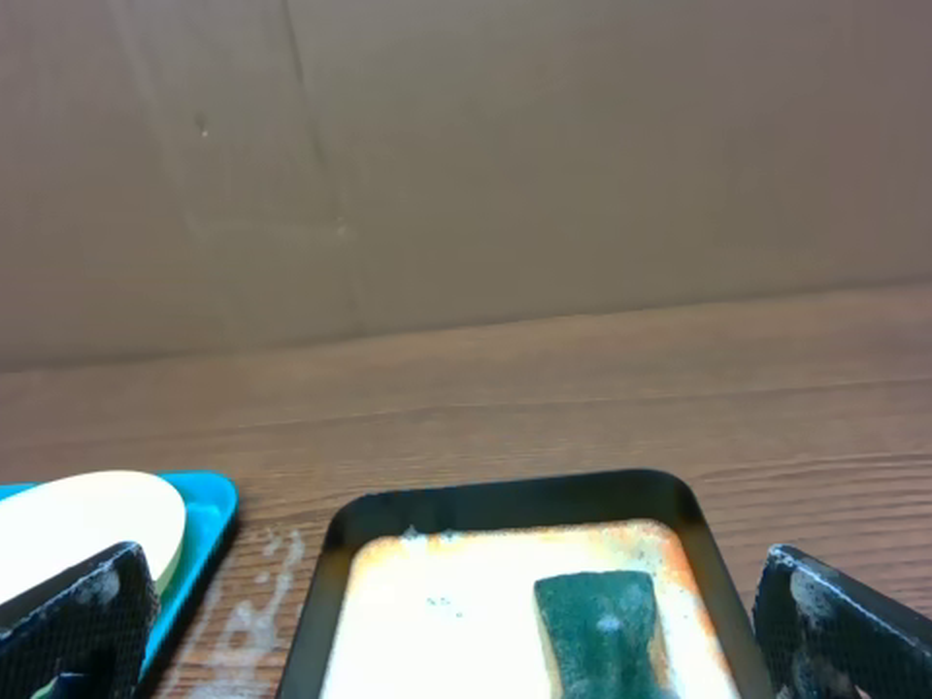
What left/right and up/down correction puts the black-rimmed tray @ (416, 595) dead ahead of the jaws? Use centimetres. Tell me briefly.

Approximately 1.8 centimetres left and 17.5 centimetres down.

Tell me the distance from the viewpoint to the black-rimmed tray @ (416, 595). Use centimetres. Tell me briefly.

It's 31.8 centimetres away.

